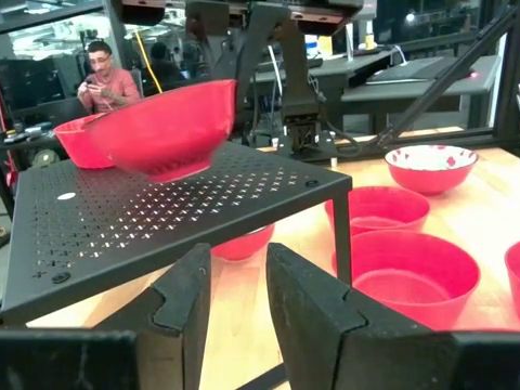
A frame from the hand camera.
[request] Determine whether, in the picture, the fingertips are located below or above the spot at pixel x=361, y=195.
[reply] Below.
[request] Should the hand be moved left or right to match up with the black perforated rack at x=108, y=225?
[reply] Left.
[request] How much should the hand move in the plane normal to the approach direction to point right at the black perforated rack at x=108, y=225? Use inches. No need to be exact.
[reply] Left: 3in, down: 2in.
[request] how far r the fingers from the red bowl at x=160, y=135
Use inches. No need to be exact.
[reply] 5in.
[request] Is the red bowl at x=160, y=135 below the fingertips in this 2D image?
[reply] No.
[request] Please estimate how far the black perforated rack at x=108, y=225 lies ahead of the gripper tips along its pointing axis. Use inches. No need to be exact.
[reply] 5in.
